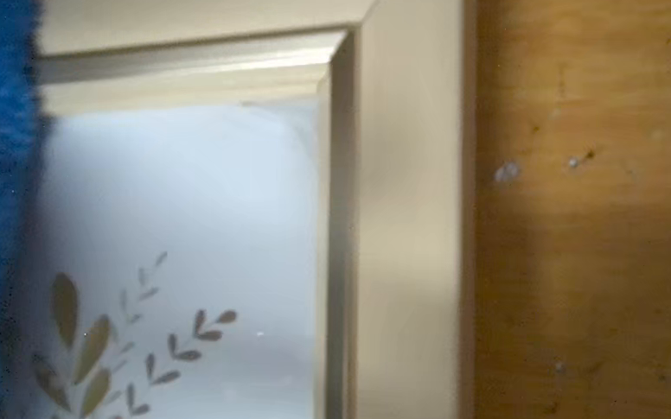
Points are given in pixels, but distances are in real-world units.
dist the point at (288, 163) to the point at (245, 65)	0.016 m
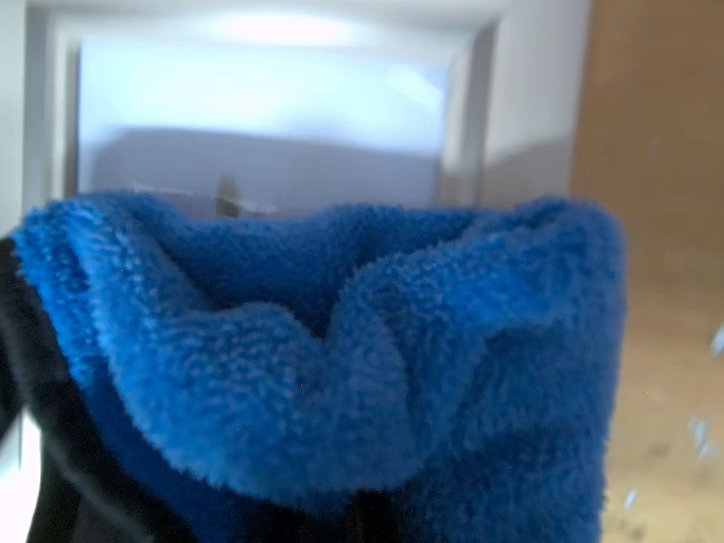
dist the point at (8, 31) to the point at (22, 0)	0.009 m
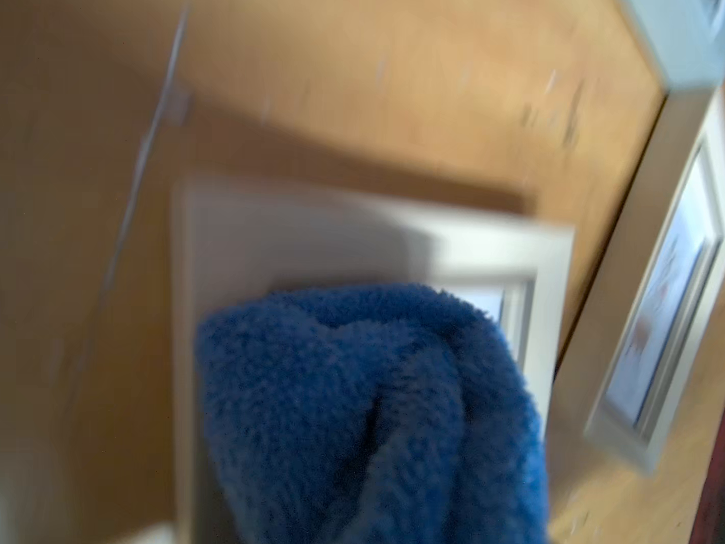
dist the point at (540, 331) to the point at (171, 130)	0.153 m
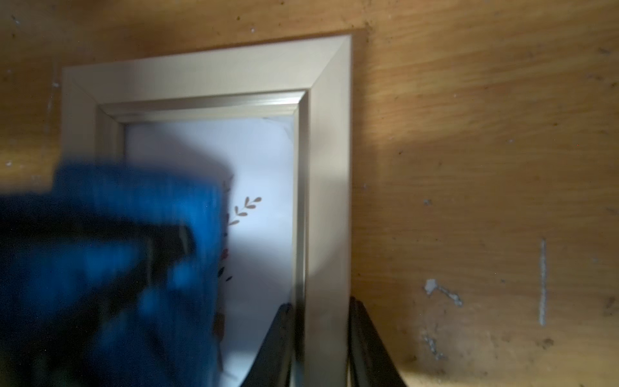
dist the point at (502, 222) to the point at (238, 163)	0.116 m
